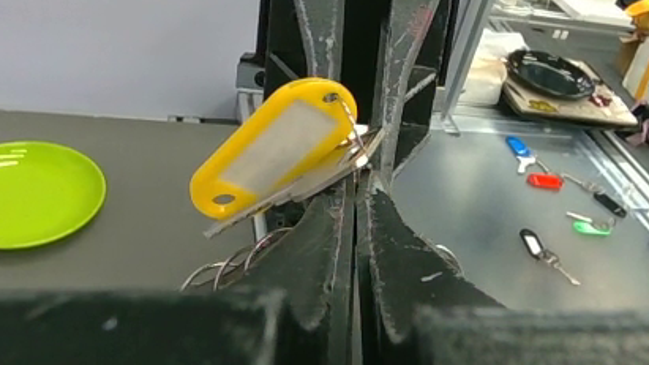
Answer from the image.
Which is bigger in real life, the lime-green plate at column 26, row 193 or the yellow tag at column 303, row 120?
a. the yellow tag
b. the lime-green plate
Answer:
b
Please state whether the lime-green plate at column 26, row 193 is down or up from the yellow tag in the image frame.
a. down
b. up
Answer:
a
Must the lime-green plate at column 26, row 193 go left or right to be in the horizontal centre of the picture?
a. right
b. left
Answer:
a
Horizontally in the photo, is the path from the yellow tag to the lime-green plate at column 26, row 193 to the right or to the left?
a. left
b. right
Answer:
a
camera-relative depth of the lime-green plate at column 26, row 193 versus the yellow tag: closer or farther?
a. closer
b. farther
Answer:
b
